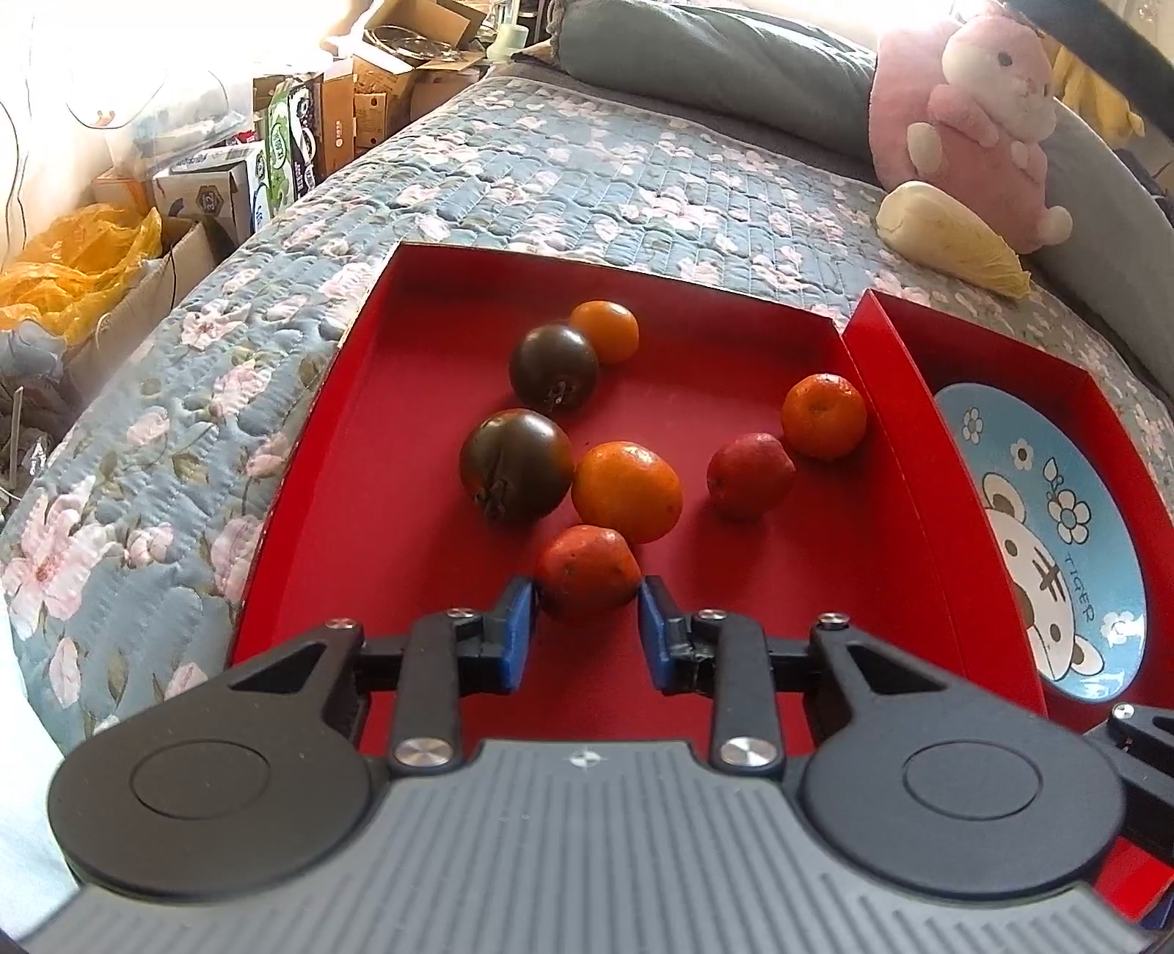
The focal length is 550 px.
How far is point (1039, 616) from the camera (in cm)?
20.6
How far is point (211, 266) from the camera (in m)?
0.752
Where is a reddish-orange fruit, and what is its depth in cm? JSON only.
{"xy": [585, 569], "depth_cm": 14.2}
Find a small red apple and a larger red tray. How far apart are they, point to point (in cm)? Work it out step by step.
Small red apple: pixel (749, 475), depth: about 20.5 cm
Larger red tray: pixel (382, 412), depth: about 21.1 cm
Difference across the image: about 14.7 cm
Depth difference = 21.1 - 20.5 = 0.6 cm
Total distance = sqrt(difference across the image^2 + depth difference^2) = sqrt(14.7^2 + 0.6^2) = 14.7 cm
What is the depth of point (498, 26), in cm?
153.7
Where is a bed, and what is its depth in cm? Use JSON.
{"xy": [558, 169], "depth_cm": 40.0}
